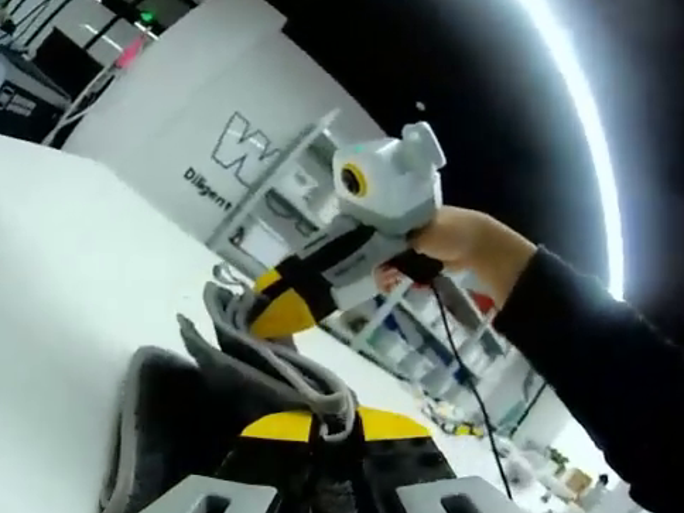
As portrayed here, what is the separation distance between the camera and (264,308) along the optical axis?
236 millimetres

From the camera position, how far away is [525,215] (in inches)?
122.00

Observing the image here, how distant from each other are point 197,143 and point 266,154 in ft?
2.226

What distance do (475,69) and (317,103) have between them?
5.209 ft

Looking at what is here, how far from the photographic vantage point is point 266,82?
8.386ft

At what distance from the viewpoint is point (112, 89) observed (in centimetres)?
194.4

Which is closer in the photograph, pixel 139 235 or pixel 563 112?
pixel 139 235

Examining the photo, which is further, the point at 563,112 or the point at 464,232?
the point at 563,112

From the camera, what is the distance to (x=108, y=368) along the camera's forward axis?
0.164m

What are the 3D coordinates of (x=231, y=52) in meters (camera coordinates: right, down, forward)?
(-1.073, -2.059, 2.355)

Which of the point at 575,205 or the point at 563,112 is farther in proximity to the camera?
the point at 575,205

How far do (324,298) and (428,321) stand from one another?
3137 millimetres

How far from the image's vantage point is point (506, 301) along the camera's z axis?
269mm

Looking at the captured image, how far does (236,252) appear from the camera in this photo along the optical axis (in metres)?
2.385

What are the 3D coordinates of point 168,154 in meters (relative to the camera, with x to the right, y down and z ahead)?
(-1.585, -0.970, 2.344)

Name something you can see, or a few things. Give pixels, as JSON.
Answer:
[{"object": "dark sleeve", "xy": [622, 362]}, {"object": "grey towel", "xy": [233, 390]}]

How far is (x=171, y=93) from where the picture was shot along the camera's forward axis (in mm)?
2230

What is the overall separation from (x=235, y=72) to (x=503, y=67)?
2.448 meters
